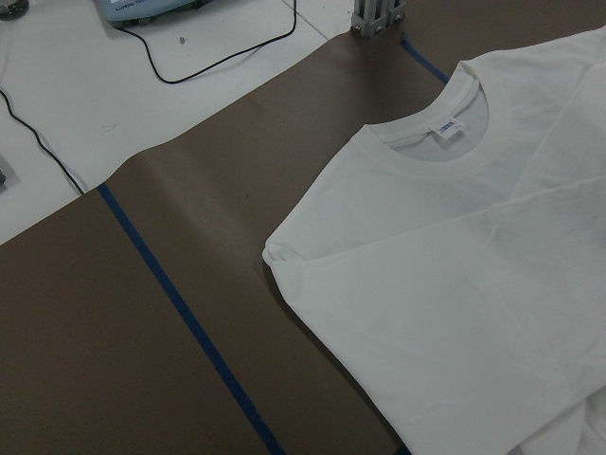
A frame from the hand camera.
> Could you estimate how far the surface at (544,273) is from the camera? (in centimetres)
41.9 centimetres
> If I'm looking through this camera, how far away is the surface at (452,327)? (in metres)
0.403 metres
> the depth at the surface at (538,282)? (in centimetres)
41.6 centimetres
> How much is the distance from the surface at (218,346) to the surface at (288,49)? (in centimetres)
50.5 centimetres
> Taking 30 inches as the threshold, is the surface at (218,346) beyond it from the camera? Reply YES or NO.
NO
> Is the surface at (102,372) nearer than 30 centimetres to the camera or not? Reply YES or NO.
NO
